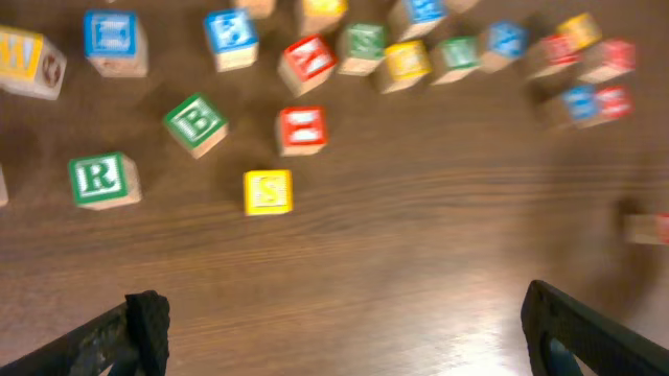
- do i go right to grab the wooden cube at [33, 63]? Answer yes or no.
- no
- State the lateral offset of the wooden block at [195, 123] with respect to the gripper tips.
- left by 0.096 m
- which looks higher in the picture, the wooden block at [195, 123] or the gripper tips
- the wooden block at [195, 123]
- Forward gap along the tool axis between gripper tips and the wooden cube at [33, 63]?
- 0.155 m
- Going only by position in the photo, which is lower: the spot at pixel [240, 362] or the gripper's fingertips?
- the spot at pixel [240, 362]
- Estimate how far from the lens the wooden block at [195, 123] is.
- 0.235 m
